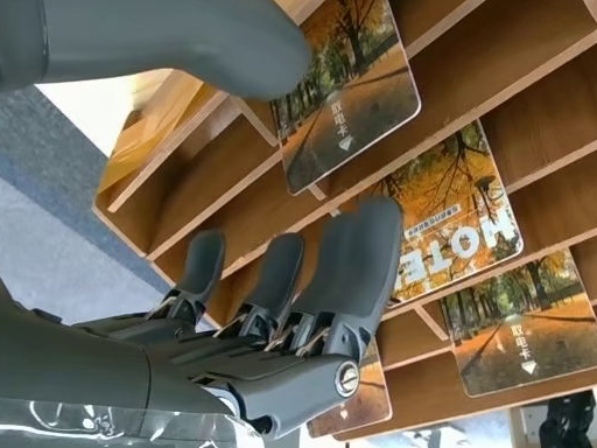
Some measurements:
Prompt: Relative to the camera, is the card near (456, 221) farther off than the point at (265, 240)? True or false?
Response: false

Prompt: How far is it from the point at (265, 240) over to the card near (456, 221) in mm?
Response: 70 millimeters

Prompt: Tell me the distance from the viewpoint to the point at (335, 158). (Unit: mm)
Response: 134 millimeters

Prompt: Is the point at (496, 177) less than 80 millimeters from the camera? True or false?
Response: false

